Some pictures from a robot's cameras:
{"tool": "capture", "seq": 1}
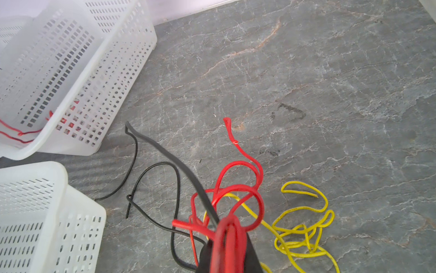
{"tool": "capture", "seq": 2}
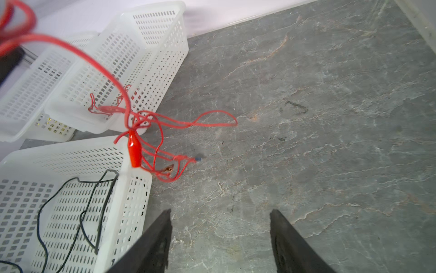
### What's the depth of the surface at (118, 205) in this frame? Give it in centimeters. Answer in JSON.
{"value_cm": 19.2}

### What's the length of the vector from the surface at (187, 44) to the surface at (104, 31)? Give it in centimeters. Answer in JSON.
{"value_cm": 24.6}

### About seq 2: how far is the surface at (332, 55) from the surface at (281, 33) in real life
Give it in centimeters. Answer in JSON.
{"value_cm": 13.1}

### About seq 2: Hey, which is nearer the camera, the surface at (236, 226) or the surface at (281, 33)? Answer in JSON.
{"value": "surface at (236, 226)"}

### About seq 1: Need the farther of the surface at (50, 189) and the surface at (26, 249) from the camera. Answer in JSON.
{"value": "surface at (26, 249)"}

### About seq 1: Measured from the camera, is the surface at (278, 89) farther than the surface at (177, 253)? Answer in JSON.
{"value": true}

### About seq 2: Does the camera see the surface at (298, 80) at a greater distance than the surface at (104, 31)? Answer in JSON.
{"value": false}

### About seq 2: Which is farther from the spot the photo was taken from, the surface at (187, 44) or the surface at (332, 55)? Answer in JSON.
{"value": "surface at (187, 44)"}

